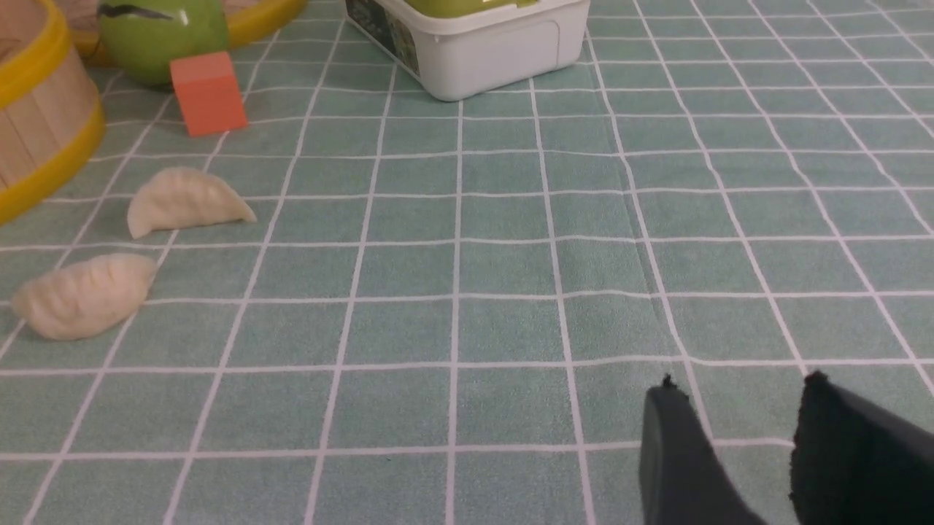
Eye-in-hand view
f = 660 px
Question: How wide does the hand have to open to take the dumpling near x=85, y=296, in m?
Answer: 0.031 m

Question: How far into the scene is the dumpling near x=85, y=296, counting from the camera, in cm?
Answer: 28.1 cm

